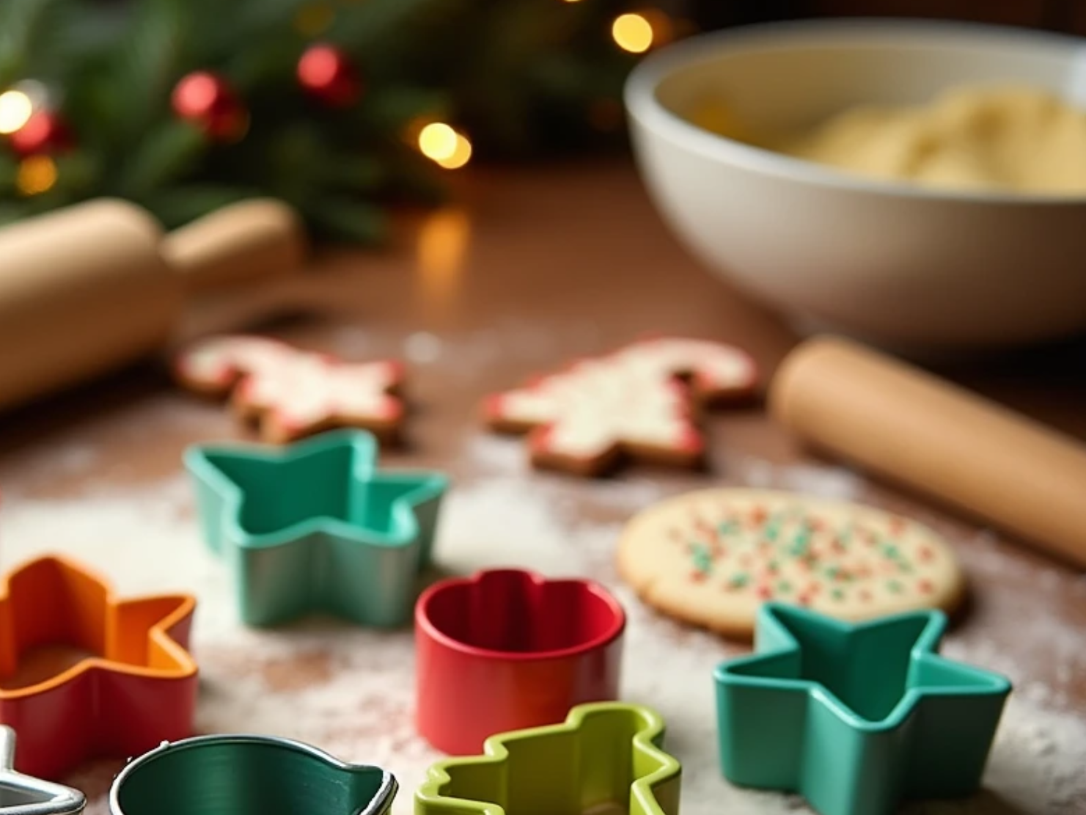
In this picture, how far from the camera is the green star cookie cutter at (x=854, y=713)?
69.2 cm
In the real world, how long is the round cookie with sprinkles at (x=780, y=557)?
8.9 cm
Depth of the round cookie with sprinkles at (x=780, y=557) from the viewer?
74.5 cm
